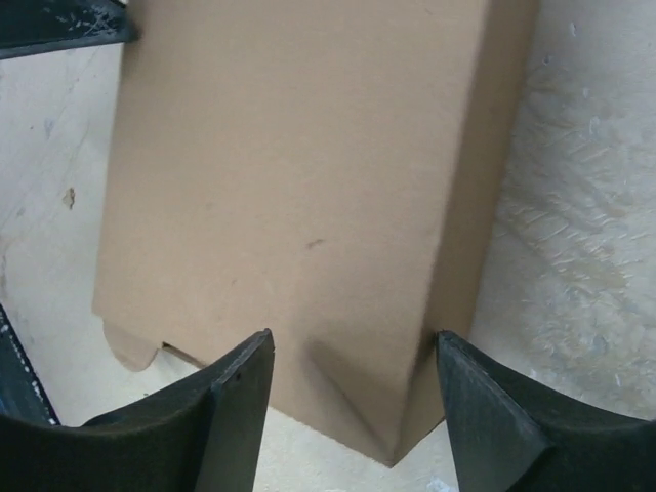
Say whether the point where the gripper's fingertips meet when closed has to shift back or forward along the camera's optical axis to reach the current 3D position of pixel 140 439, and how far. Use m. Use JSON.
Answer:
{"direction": "back", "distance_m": 0.086}

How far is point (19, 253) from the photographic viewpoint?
422mm

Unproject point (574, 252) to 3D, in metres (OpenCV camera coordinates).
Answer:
(0.096, 0.003, 0.166)

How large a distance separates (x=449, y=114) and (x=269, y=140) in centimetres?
7.1

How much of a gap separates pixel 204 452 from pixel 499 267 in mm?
140

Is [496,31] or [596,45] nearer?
[496,31]

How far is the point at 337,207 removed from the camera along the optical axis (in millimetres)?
154

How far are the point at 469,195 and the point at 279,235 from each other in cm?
7.0

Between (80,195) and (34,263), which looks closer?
(80,195)

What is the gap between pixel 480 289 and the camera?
0.187 meters

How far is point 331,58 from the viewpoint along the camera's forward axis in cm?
15.5

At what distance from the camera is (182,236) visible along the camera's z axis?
0.655ft

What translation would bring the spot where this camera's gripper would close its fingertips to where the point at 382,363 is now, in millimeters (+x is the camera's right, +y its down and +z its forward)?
(9, 10, -4)

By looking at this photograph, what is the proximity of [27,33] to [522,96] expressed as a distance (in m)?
0.210

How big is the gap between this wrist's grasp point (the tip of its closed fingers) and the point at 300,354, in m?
0.026

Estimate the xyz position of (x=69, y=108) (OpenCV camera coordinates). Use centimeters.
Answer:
(-20.8, -11.1, 37.4)

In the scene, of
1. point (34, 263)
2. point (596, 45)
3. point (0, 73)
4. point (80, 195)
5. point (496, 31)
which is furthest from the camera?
point (0, 73)

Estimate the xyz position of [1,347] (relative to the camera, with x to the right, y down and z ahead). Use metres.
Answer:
(-0.305, 0.096, 0.436)

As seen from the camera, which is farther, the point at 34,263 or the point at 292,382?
the point at 34,263

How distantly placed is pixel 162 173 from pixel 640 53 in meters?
0.200

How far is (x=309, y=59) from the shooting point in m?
0.161

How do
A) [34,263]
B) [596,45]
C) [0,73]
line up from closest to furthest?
1. [596,45]
2. [34,263]
3. [0,73]

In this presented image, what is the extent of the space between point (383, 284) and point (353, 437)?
0.054m

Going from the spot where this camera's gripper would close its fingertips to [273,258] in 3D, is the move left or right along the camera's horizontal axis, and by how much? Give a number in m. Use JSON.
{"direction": "left", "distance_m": 0.030}

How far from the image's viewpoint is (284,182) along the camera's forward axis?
0.167 m

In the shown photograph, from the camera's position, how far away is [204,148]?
0.192 meters

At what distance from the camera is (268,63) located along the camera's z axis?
0.566ft
